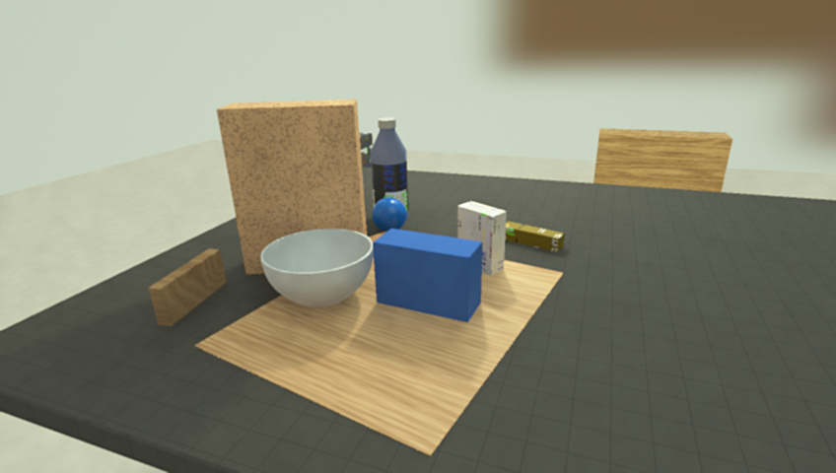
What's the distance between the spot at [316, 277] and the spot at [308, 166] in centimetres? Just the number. 16.4
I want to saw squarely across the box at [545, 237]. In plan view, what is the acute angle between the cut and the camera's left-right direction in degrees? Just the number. 52
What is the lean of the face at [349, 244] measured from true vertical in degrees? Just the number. 13
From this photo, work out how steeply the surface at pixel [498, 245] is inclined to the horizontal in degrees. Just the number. 90
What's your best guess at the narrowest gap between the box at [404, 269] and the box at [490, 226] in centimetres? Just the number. 7.2
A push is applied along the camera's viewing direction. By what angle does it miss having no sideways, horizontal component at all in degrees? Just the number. 68
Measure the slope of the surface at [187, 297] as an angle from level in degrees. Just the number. 90
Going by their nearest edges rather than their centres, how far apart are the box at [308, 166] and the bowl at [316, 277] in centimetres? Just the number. 0.4
